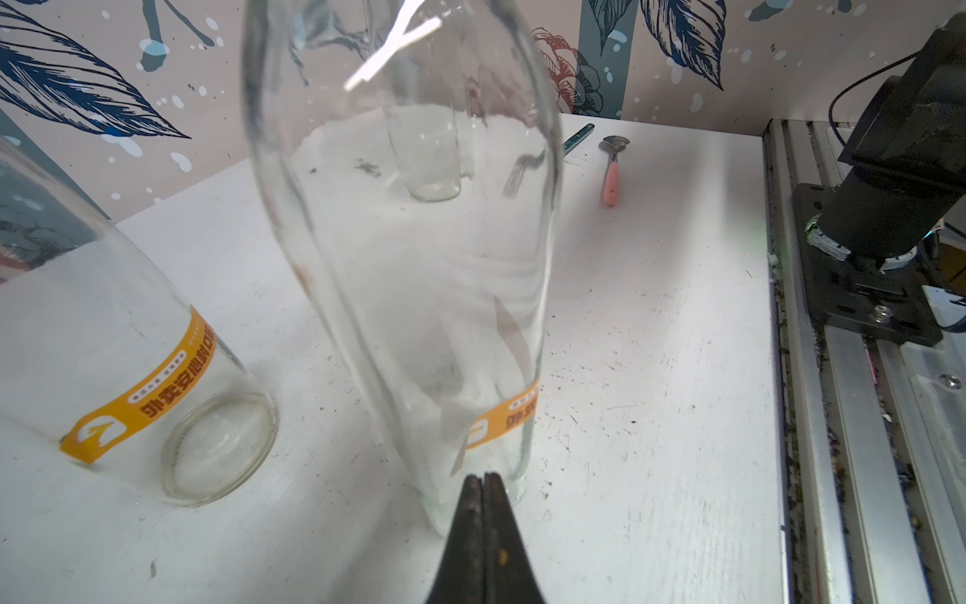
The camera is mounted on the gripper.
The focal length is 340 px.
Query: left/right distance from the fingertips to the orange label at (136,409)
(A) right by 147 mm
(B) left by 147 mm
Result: B
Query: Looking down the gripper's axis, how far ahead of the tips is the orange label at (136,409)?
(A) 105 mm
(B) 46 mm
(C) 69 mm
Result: B
